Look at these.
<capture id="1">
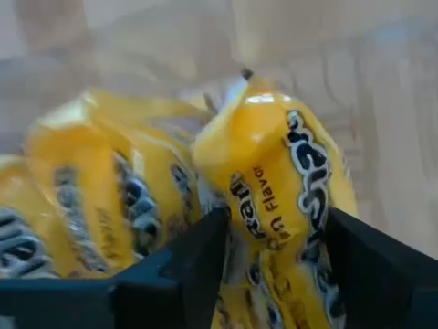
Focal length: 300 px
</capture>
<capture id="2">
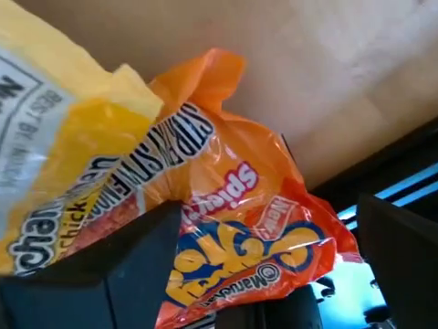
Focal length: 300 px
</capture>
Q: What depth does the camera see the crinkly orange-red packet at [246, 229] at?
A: 3.9in
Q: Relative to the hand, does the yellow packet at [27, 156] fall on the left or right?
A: Left
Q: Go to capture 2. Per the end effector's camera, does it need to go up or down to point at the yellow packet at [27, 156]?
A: Up
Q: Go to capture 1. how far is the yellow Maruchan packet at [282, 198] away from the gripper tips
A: 0.8in
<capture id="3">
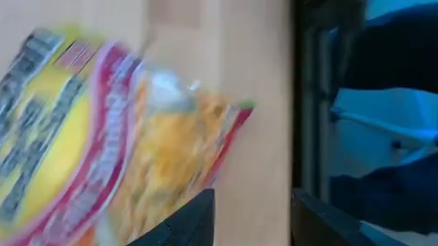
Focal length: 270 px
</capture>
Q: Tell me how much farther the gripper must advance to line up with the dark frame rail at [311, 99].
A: 3.4in
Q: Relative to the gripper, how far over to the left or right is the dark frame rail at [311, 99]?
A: Right: 1.9in
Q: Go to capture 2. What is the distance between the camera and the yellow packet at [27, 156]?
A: 2.6in
